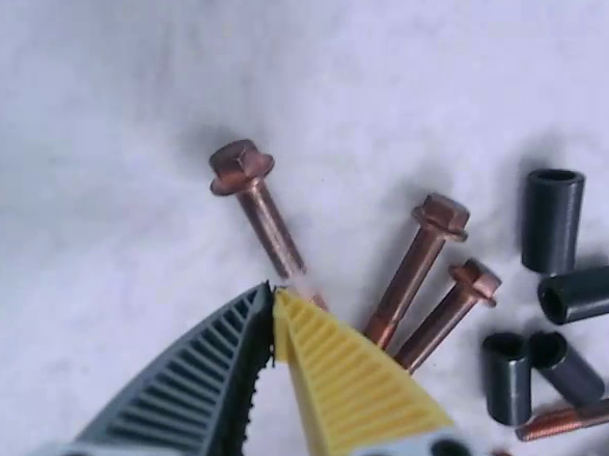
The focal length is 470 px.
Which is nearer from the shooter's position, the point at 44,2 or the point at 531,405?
the point at 44,2

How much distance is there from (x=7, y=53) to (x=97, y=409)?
0.402 ft

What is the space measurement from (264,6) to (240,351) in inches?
3.94

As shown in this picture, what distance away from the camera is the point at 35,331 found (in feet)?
0.520

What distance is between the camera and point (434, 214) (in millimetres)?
154

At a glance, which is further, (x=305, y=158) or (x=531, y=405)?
(x=531, y=405)

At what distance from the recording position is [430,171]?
16.6 cm

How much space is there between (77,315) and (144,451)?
9.9 centimetres

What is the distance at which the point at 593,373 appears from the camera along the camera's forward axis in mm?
192

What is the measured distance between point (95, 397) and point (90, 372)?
1.1 centimetres

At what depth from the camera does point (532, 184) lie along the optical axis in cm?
16.2

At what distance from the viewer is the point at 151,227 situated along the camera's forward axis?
155 mm

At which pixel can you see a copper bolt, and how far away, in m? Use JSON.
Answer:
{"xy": [255, 199], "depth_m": 0.144}

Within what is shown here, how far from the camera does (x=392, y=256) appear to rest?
17.4 cm

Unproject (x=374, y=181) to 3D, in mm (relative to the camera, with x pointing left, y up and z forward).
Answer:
(-24, 16, 163)

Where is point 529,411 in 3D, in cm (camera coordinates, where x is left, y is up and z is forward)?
(-9.1, -7.4, 19.1)

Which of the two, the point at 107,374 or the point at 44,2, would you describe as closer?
the point at 44,2

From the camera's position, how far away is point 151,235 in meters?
0.155
